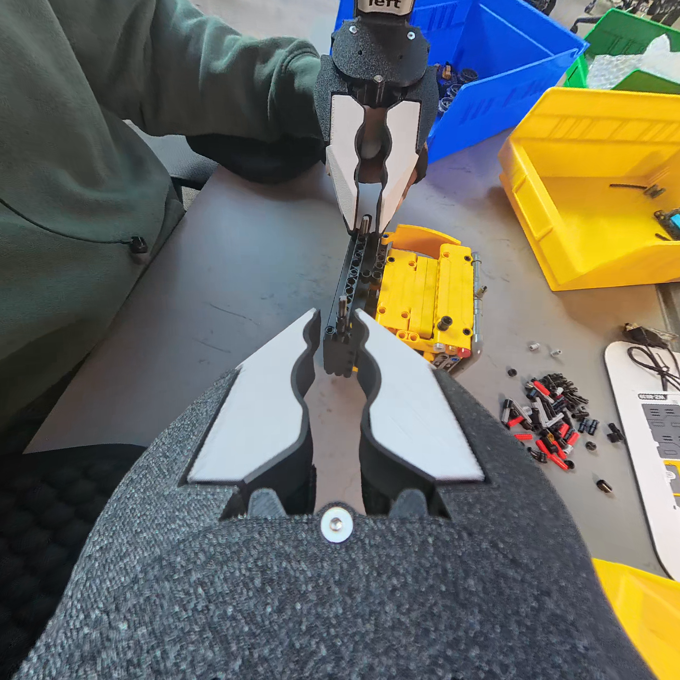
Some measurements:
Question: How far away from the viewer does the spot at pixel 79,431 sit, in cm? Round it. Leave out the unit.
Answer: 21

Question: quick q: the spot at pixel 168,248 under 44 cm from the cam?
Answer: Yes

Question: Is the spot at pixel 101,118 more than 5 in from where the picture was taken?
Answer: Yes

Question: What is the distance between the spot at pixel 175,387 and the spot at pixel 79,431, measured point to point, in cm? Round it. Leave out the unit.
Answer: 7

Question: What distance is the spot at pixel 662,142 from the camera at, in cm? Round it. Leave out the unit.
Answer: 40

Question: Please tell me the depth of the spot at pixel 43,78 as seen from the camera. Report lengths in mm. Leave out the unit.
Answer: 185

